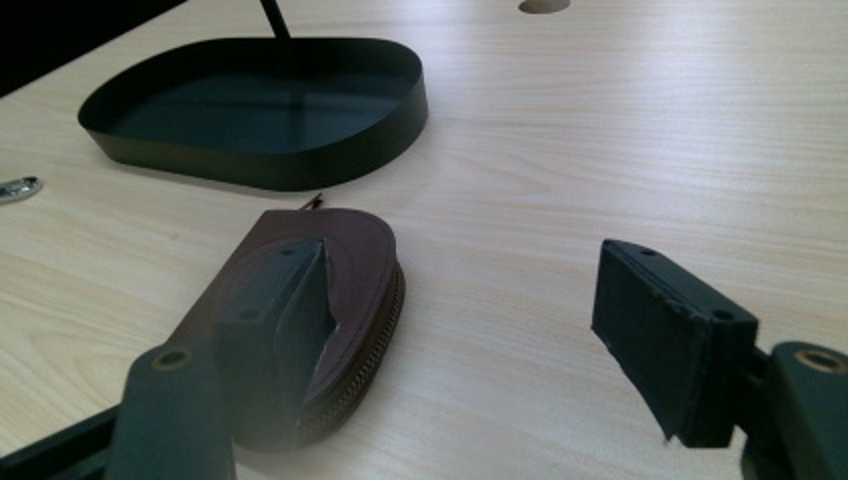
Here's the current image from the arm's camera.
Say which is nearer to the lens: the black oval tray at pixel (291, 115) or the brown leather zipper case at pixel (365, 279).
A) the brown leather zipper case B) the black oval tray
A

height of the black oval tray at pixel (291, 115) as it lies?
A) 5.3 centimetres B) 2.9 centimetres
B

